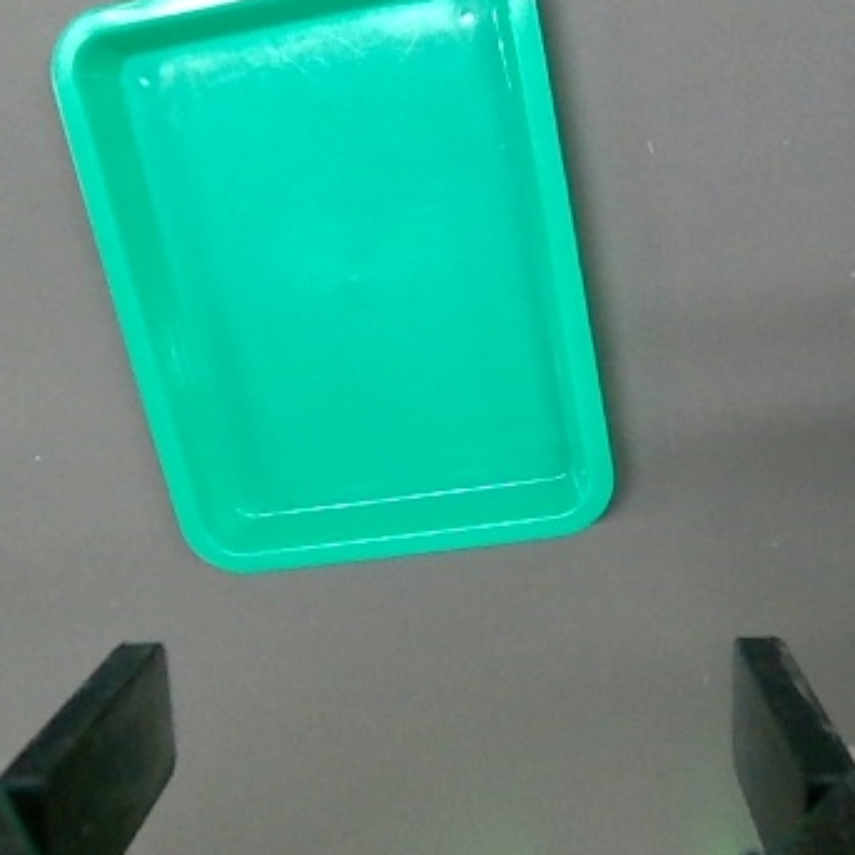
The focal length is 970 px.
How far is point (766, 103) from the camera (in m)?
0.512
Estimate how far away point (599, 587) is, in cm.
59.8
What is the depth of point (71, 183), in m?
0.561
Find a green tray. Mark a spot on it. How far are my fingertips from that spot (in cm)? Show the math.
Where the fingertips would meet: pixel (455, 705), depth ~ 16.4 cm
Green tray: pixel (337, 255), depth ~ 55.5 cm
Ahead = object depth - fingertip depth = 55.5 - 16.4 = 39.1 cm
Right of the fingertips ~ -9.2 cm
Down from the fingertips ~ -11.1 cm
Straight-line distance = sqrt(ahead**2 + right**2 + down**2) = sqrt(39.1**2 + (-9.2)**2 + (-11.1)**2) = 41.7 cm
